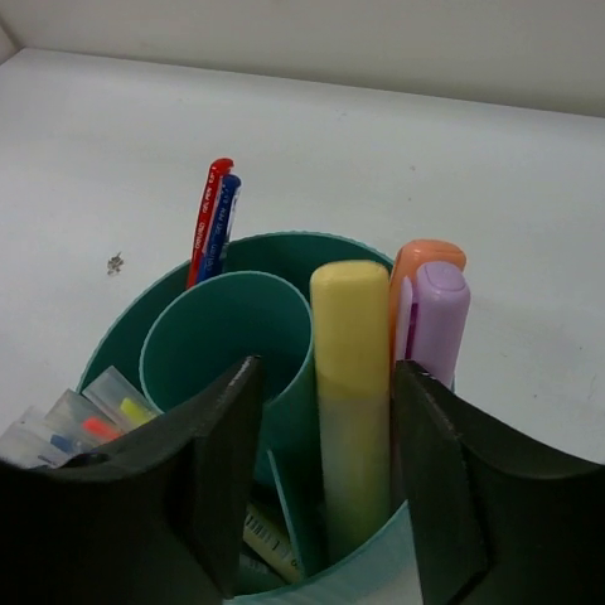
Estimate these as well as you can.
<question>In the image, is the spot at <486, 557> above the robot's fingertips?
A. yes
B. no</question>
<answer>B</answer>
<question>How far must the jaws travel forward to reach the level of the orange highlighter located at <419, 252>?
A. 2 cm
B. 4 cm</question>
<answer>B</answer>
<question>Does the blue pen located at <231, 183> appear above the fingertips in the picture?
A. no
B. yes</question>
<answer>B</answer>
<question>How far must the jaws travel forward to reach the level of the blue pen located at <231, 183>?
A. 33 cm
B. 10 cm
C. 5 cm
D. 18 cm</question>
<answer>B</answer>
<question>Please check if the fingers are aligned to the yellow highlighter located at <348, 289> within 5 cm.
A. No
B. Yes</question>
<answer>B</answer>
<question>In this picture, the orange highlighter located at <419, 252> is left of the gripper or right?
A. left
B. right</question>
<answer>B</answer>
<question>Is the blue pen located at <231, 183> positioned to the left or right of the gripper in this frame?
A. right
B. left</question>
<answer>B</answer>
